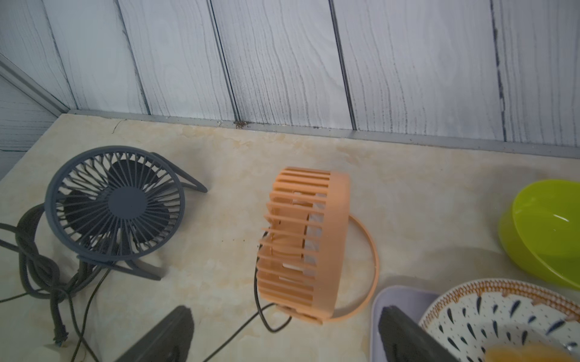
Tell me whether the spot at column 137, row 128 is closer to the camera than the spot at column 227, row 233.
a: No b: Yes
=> a
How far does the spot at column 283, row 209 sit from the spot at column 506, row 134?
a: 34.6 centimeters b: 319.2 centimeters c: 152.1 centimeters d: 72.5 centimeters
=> a
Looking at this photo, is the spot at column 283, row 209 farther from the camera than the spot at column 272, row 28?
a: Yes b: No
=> b
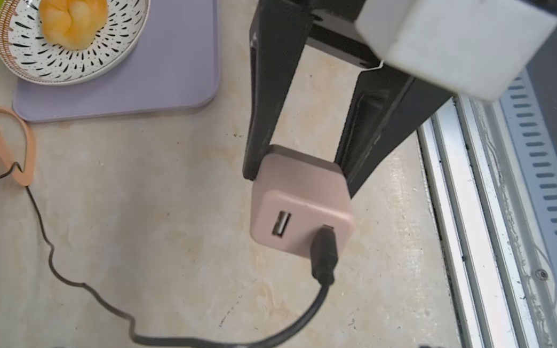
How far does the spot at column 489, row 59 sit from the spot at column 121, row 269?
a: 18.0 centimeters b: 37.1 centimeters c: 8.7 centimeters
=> b
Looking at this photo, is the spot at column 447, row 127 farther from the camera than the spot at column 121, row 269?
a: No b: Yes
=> b
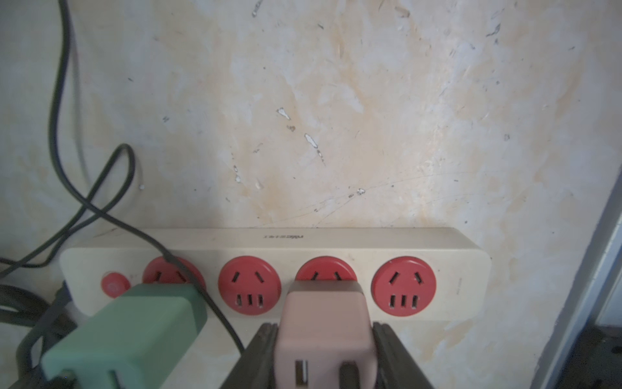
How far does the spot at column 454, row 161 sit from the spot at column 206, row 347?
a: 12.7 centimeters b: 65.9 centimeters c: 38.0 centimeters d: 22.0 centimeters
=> d
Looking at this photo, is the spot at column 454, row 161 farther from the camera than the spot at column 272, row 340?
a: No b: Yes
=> b
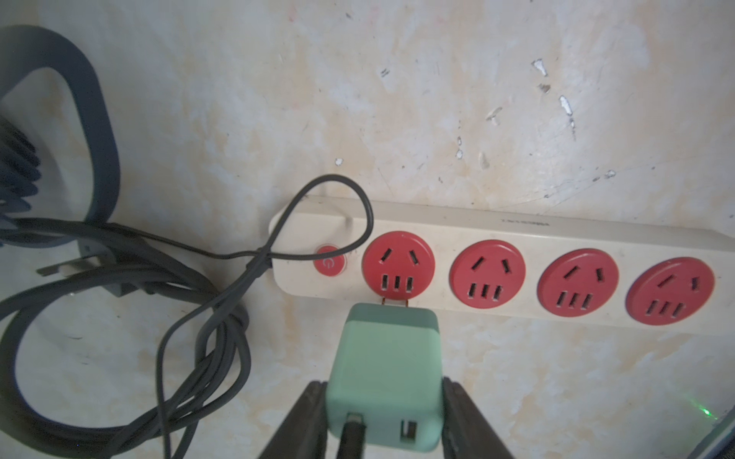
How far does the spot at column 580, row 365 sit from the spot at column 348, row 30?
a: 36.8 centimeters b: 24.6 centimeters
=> b
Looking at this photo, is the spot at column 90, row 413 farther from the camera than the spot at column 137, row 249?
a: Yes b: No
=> a
